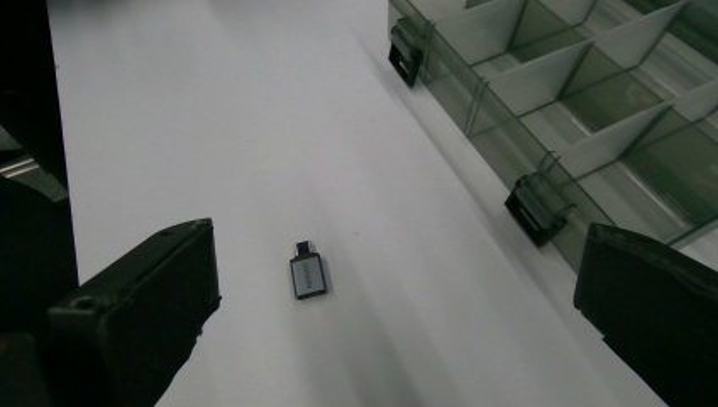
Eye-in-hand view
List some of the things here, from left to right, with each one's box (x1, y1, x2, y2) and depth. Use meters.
- small black USB adapter: [290, 241, 327, 300]; 0.167 m
- clear plastic compartment box: [389, 0, 718, 268]; 0.196 m

